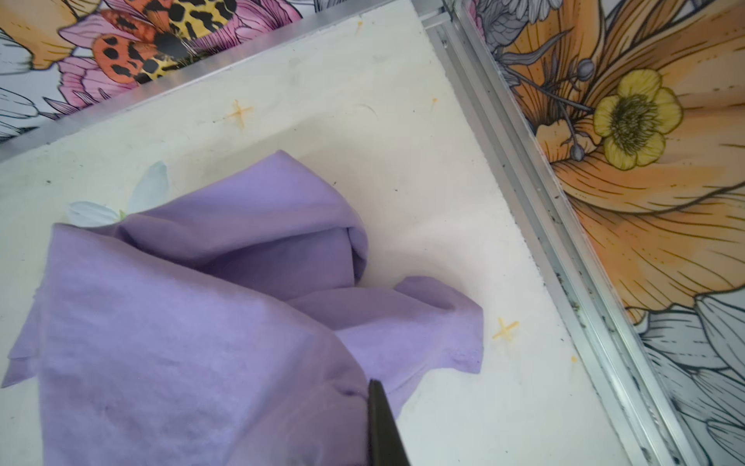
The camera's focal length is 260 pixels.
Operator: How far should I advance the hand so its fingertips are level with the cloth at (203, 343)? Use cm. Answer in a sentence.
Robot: In the gripper's forward direction, the gap from the tips to the cloth measures 3.5 cm.
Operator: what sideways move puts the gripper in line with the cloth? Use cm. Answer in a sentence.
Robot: The lateral move that lines the hand up with the cloth is 8.0 cm to the left.
